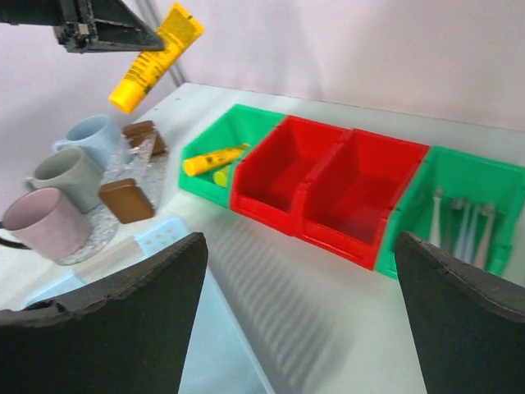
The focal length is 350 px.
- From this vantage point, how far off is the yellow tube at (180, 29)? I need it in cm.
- Roughly 43 centimeters.
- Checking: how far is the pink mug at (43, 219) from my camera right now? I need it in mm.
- Roughly 509 millimeters.
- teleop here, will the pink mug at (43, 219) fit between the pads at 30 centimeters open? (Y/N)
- Y.
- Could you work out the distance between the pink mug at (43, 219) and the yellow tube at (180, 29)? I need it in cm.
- Roughly 34 centimeters.
